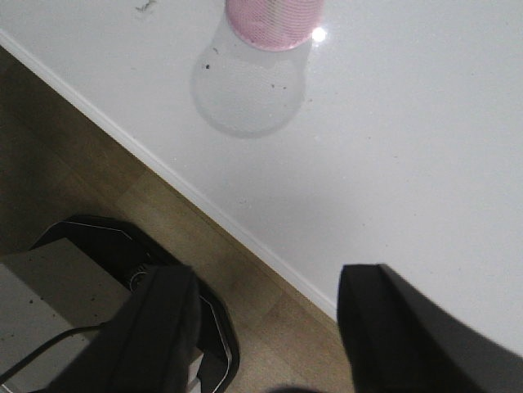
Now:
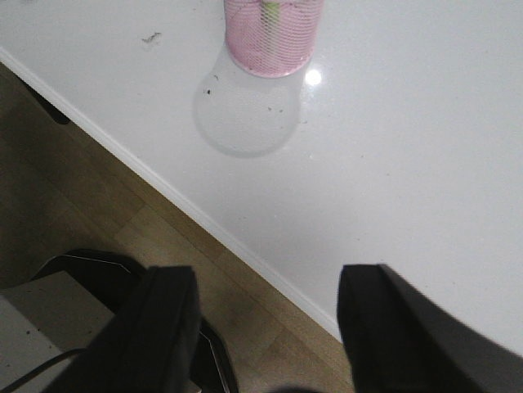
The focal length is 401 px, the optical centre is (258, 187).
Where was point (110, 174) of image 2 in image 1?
[109, 140]
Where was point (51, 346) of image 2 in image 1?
[54, 315]
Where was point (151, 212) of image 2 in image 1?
[151, 178]
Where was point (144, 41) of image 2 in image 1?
[137, 9]
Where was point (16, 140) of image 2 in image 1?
[12, 103]
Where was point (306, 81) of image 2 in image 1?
[311, 56]
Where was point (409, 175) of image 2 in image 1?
[417, 158]
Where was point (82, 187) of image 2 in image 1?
[80, 152]
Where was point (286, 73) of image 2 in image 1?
[290, 46]
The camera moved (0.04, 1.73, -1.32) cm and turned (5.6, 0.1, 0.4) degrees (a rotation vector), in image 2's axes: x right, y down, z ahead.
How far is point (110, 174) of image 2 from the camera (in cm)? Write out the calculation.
Match in image 1: (109, 140)
Lens distortion: small
Without the rotation = (109, 140) rotated by (-5.6, -0.1, -0.4) degrees = (109, 180)
Shift in y = 180 - 174 = 6 px, too small to triangulate
Depth ≈ 114.6 cm
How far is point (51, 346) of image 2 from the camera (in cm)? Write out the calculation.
Match in image 1: (54, 315)
Lens distortion: small
Without the rotation = (54, 315) rotated by (-5.6, -0.1, -0.4) degrees = (47, 361)
Shift in y = 361 - 346 = 15 px
Pixels from centre = 361 - 187 = 174 px
Depth = (focal length · move down - pixels from centre · move ahead) / shift = (401 · 1.73 - 174 · (-1.32)) / 15 = (693.73 - (-229.68)) / 15 = 923.41 / 15 = 61.6 cm
